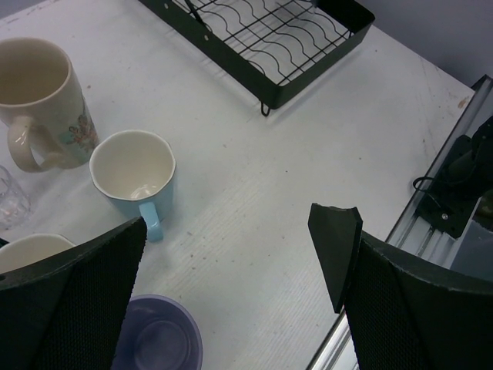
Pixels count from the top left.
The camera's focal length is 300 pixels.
Question: depth from camera for the light blue cup
In centimeters, please.
Answer: 34.7

Question: The light blue cup width in centimeters?
Answer: 9.7

Question: If I'm looking through this camera, how far away is the mug at x=43, y=108 in centimeters?
Answer: 29.2

